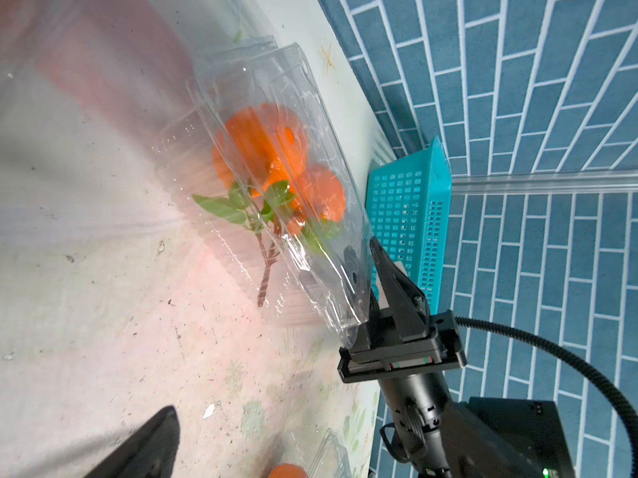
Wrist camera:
- further back: the spot at pixel (477, 157) or the spot at pixel (73, 333): The spot at pixel (477, 157).
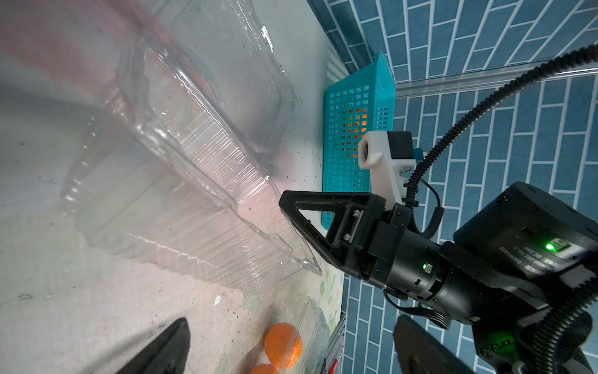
- further back: the spot at pixel (471, 93) or the spot at pixel (425, 160): The spot at pixel (471, 93).
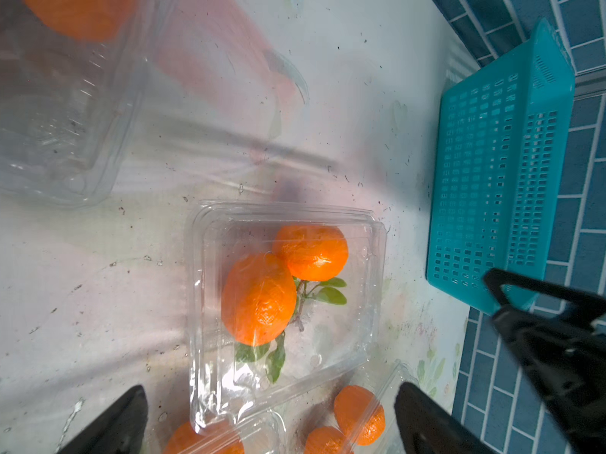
- further back: the spot at pixel (388, 227) or the spot at pixel (303, 62): The spot at pixel (388, 227).
